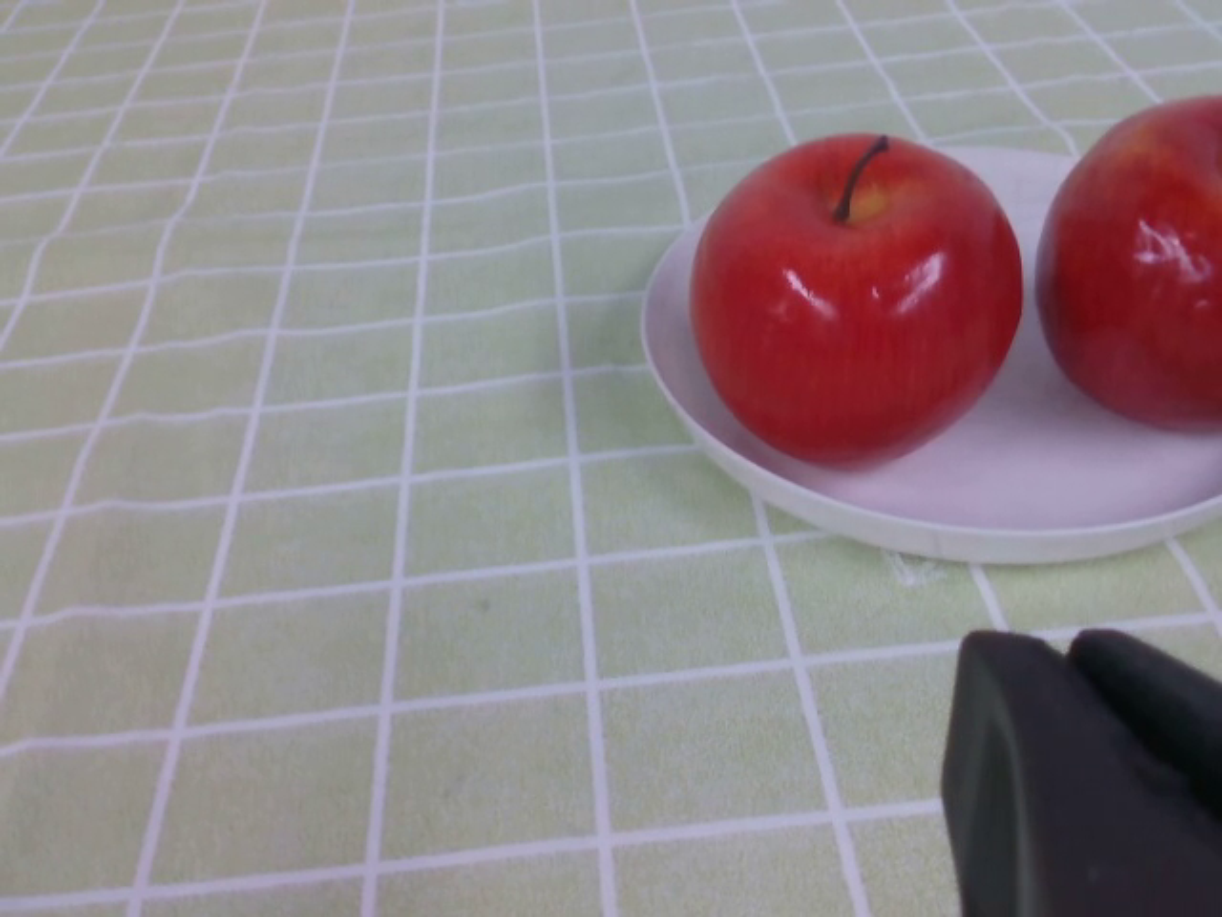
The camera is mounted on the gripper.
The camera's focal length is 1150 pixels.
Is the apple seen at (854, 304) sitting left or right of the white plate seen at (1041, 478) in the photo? left
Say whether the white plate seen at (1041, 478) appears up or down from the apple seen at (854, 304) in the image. down
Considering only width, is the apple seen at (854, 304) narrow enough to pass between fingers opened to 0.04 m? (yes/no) no
